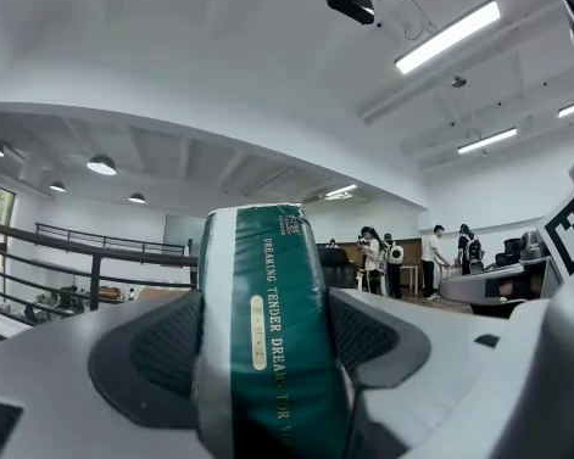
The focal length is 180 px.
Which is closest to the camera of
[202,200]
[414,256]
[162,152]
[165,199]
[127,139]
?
[127,139]

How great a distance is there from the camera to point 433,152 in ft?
12.497

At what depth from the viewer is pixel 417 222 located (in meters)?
4.628

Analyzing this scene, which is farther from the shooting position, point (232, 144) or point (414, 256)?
point (414, 256)

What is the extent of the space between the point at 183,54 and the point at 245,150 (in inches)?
53.54

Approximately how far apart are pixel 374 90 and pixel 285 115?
184.1 cm

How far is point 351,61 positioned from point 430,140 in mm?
2834

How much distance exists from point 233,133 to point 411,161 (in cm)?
449.9

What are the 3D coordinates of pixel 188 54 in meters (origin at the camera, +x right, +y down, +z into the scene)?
(-1.049, -1.917, 1.308)

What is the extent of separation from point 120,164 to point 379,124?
7148 mm

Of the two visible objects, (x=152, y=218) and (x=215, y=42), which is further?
(x=152, y=218)

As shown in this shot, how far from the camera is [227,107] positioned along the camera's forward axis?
1.539 m

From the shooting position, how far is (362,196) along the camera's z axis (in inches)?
214.65

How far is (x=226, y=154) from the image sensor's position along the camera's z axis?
176.99 inches

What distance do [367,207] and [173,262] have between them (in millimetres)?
5687

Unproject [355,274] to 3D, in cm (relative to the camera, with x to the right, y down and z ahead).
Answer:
(64.2, 43.0, 171.6)

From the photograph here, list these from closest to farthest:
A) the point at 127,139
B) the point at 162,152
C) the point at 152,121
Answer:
the point at 152,121, the point at 127,139, the point at 162,152

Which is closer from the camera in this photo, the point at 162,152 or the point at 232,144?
the point at 232,144

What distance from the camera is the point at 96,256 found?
3.156ft

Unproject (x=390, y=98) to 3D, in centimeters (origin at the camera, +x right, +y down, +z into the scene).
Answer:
(183.0, -215.4, 248.8)

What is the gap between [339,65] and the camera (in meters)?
2.044

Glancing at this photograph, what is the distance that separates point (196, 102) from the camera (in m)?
1.364

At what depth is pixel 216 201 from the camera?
6449mm
